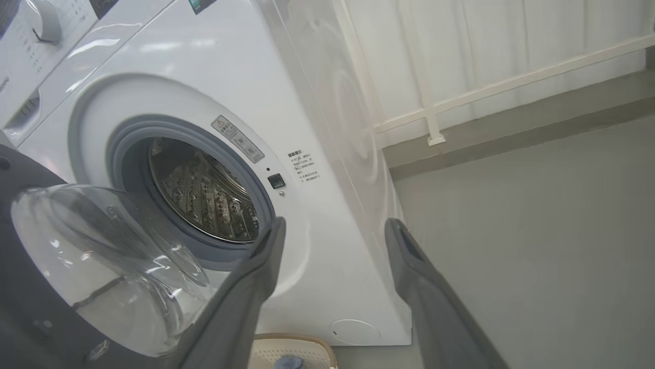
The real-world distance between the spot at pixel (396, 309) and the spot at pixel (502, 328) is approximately 0.23 meters.
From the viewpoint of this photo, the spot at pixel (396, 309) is 0.47 meters away.
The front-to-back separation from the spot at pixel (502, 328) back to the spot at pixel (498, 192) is 0.32 meters.
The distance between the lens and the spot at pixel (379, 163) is 0.64 meters.
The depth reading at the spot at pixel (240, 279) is 0.08 meters.
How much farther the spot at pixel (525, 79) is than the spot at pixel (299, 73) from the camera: 0.63 meters.
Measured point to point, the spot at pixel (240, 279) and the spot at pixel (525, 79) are 1.27 meters apart.
